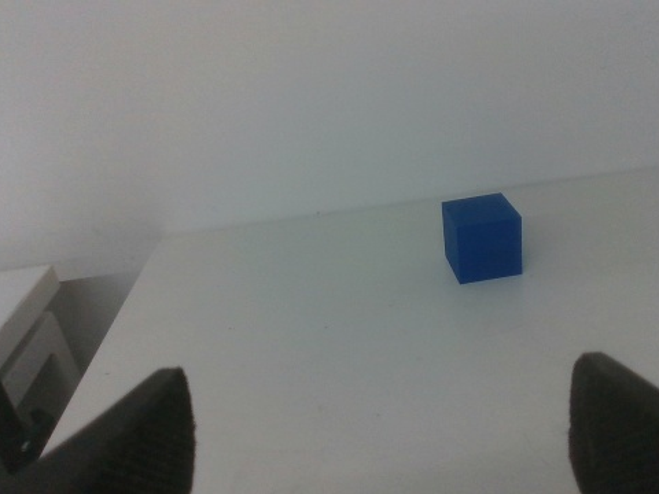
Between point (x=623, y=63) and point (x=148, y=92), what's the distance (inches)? About 18.0 in.
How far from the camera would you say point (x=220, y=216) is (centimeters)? About 66.7 cm.
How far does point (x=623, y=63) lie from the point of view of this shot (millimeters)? About 583 mm.
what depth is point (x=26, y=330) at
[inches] About 23.5 in.
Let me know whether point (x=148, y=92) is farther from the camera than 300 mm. Yes.
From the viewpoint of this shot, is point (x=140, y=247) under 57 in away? Yes.
